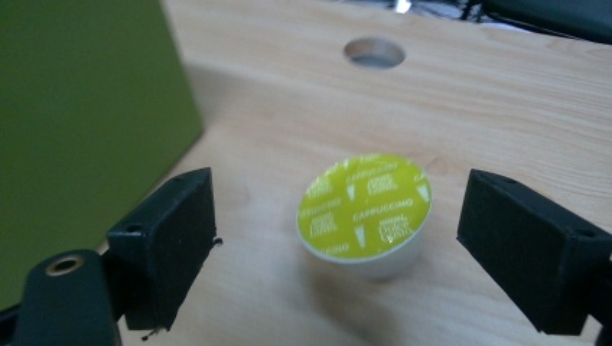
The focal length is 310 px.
Q: Tell which is farther away: the yellow-lidded cappuccino capsule located at <365, 214> or point <458, 193>.
A: point <458, 193>
Q: Give an estimate of the distance between point <552, 221> and the yellow-lidded cappuccino capsule located at <365, 214>. Use centimetres. A rough figure will do. Leave out the unit.
A: 6
Q: What distance separates point <91, 127> from point <145, 173> in centimetres? A rough figure will do. Leave out the unit.
A: 4
Q: Of point <534, 234> and point <416, 278>, which has the smaller depth?
A: point <534, 234>
Q: Need the closer of point <145, 173> and point <339, 238> to the camera.
A: point <339, 238>
Q: Distance between point <458, 193> and point <339, 238> please
Use centimetres. A rough figure will do. Leave out the unit.
A: 9
Q: If you stretched a string from point <534, 234> straight to point <416, 278>, how long would it be in centimetres? A rough figure will do. Leave out the unit.
A: 7
